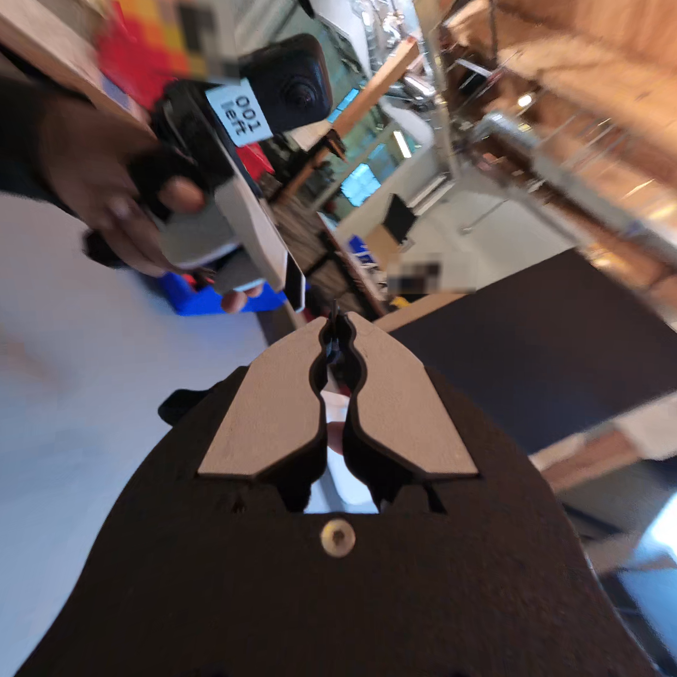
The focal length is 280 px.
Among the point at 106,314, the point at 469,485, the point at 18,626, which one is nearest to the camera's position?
the point at 469,485

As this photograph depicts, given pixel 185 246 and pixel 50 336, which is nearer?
pixel 185 246

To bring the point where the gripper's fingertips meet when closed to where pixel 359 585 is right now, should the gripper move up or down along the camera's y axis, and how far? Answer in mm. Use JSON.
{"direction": "down", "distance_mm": 47}

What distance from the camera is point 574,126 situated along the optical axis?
2.98 meters

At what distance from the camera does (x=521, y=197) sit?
422.1 cm

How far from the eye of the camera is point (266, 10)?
4753 millimetres

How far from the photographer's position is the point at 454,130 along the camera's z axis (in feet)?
13.72

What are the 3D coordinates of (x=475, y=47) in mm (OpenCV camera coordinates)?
(1599, -3393, 3315)

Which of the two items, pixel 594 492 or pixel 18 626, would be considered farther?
pixel 594 492

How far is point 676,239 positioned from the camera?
2.20 m

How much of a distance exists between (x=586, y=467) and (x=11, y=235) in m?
2.80

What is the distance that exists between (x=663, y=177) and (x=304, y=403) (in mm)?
4692

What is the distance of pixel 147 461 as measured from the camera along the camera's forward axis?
67 mm

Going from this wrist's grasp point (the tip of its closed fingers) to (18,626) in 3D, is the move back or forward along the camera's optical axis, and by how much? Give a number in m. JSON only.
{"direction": "forward", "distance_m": 0.025}

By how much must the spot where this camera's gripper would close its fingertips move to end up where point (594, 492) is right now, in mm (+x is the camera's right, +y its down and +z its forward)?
(661, 406, 589)

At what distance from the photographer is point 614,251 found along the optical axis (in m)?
3.71

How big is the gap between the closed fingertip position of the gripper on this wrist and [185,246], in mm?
87

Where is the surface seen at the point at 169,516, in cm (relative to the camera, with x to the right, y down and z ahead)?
(-3.3, 3.5, 5.6)

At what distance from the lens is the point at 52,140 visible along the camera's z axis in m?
0.16

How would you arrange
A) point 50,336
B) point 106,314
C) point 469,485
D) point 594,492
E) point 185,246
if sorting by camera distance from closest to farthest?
point 469,485 < point 185,246 < point 50,336 < point 106,314 < point 594,492

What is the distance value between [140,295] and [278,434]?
41.7 cm

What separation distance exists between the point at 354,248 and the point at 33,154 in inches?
100.83

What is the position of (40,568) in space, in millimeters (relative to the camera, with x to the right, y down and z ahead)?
(-197, 152, 188)

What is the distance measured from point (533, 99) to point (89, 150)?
4.75m

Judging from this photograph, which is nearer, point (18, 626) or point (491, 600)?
point (491, 600)

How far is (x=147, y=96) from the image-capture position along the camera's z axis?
639 millimetres

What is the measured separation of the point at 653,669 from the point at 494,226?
5.48 m
